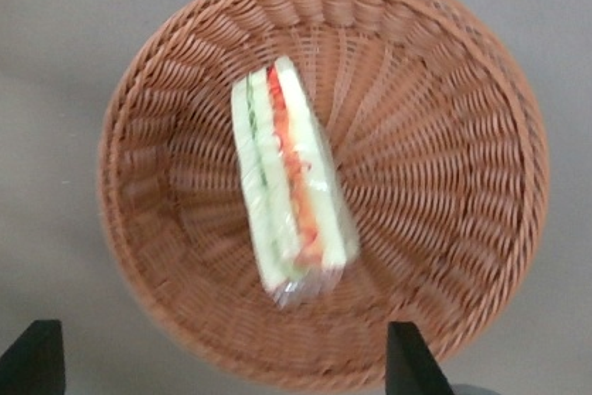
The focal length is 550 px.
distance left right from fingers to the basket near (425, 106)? For the basket: 12.2 cm to the right.
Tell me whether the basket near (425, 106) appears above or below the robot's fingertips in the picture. In the picture, the basket near (425, 106) is above the robot's fingertips.
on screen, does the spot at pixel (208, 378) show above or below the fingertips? In the photo, the spot at pixel (208, 378) is below the fingertips.
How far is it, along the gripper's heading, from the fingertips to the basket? That'd be 22.9 cm.
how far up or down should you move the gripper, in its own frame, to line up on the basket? Approximately 4.7 cm up.
